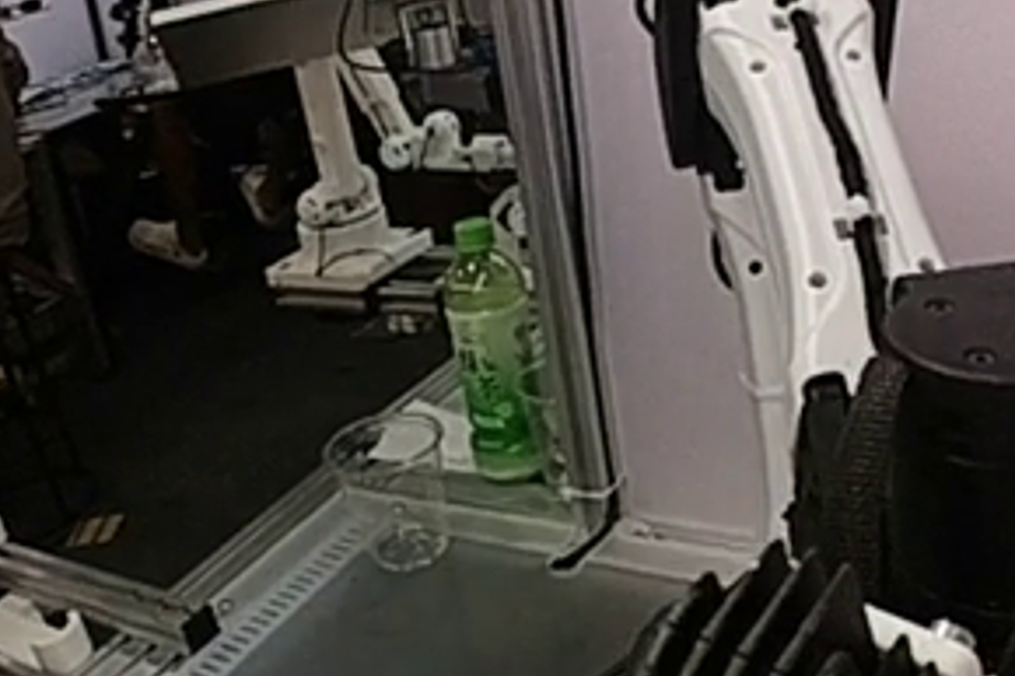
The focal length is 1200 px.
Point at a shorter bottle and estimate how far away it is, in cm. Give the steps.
Position in the image: (488, 302)
Endpoints: (473, 222), (521, 477)
Span in the image = √((521 - 473)² + (477 - 222)²) = 259 px
Physical span ≈ 20.3 cm
Depth = focal length · physical span / span in the image = 1200 · 20.3 / 259 = 94.1 cm
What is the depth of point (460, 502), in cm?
92.1
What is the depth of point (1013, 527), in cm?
21.7
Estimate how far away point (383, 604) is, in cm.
82.8
